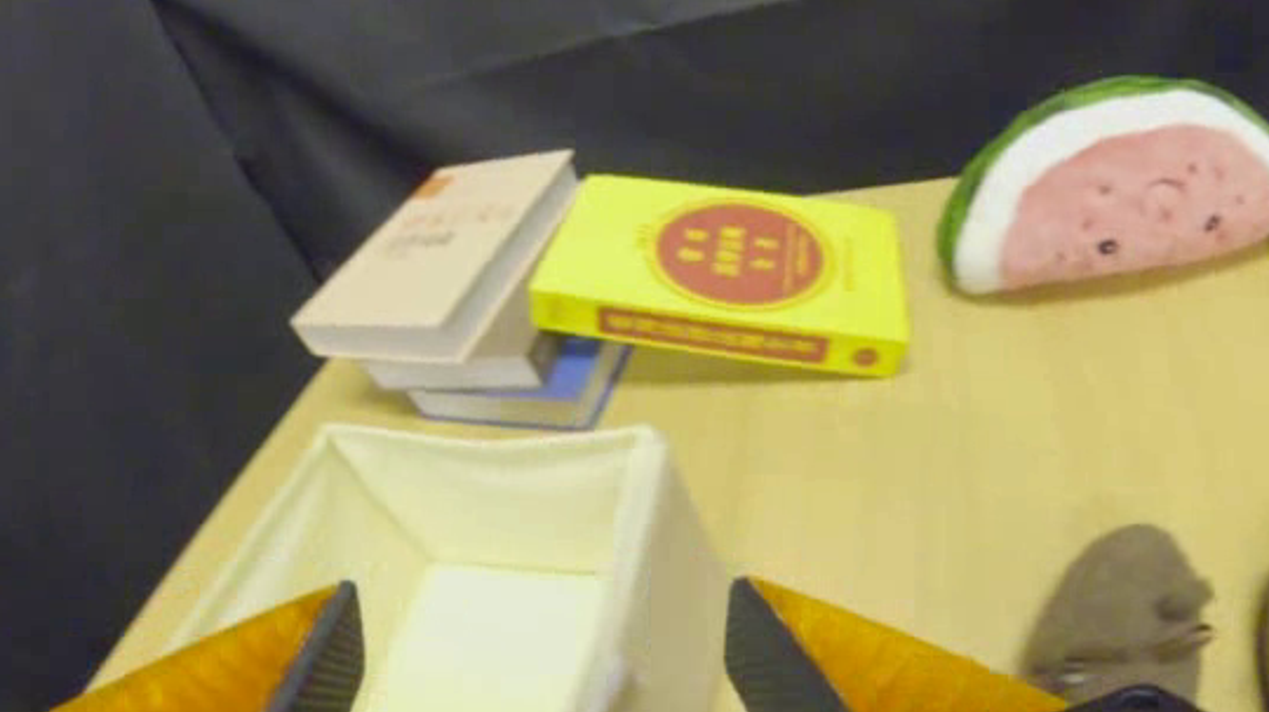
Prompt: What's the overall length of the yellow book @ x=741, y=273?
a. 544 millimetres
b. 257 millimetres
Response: b.

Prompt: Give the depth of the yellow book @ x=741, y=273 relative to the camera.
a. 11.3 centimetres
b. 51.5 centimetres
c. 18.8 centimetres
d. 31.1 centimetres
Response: b.

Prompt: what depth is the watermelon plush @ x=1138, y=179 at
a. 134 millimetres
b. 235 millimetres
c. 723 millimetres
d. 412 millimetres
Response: d.

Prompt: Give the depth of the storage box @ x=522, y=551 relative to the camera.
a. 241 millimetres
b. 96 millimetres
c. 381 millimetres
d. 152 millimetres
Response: c.

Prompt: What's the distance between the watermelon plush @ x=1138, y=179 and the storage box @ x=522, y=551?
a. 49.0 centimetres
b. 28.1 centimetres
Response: a.

